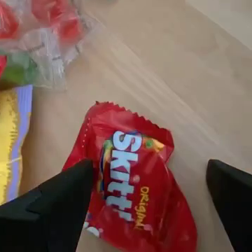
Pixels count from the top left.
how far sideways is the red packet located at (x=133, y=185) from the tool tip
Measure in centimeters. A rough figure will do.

1 cm left

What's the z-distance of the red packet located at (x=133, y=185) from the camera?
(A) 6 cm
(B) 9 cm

(B) 9 cm

